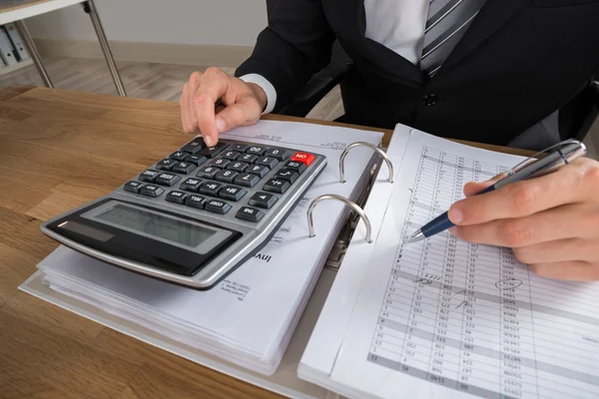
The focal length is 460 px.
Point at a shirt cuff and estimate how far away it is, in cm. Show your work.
Location: (265, 88)
Endpoints: (251, 74), (274, 108)
Size in pixels = sqrt((274 - 251)**2 + (108 - 74)**2) = 41 px
Real size ~ 5.1 cm
Distance = focal length * real size / size in pixels = 460 * 5.1 / 41 = 57.2 cm
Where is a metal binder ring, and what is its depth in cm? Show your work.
Location: (342, 200)
Endpoints: (308, 206), (369, 220)
Size in pixels = sqrt((369 - 308)**2 + (220 - 206)**2) = 63 px
Real size ~ 4.4 cm
Distance = focal length * real size / size in pixels = 460 * 4.4 / 63 = 32.1 cm
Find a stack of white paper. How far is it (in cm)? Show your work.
Location: (249, 288)
Endpoints: (132, 321), (380, 136)
Size in pixels = sqrt((380 - 132)**2 + (321 - 136)**2) = 309 px
Real size ~ 20.7 cm
Distance = focal length * real size / size in pixels = 460 * 20.7 / 309 = 30.8 cm
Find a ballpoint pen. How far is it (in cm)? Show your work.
Location: (513, 177)
Endpoints: (405, 240), (581, 143)
Size in pixels = sqrt((581 - 405)**2 + (240 - 143)**2) = 201 px
Real size ~ 12.1 cm
Distance = focal length * real size / size in pixels = 460 * 12.1 / 201 = 27.7 cm
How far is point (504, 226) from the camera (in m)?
0.281
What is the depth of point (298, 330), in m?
0.294
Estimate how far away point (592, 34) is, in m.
0.458
